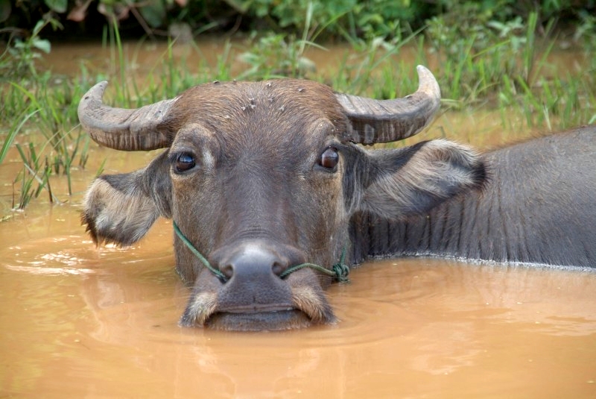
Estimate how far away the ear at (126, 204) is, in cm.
447.0
